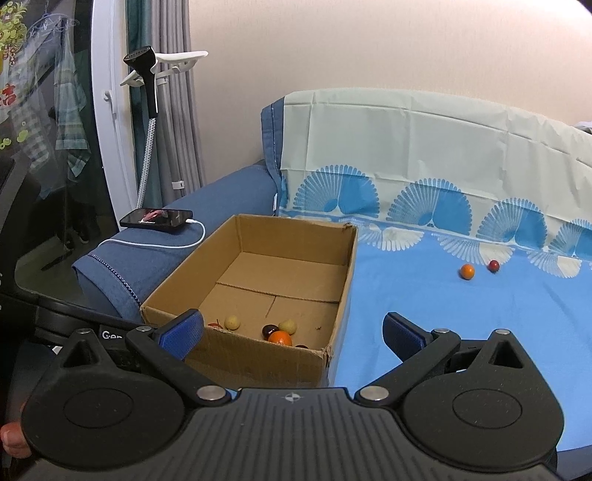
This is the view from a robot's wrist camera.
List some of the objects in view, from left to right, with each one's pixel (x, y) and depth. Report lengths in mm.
1. black handheld showerhead: [142, 60]; 626 mm
2. black smartphone: [165, 220]; 518 mm
3. gray curtain: [177, 144]; 1029 mm
4. white plastic hanger: [181, 62]; 686 mm
5. yellow-green fruit: [232, 322]; 451 mm
6. cardboard box: [253, 272]; 607 mm
7. dark round fruit: [267, 330]; 430 mm
8. orange fruit: [279, 337]; 399 mm
9. yellow-green fruit: [289, 326]; 437 mm
10. orange fruit: [467, 271]; 572 mm
11. red fruit: [494, 266]; 580 mm

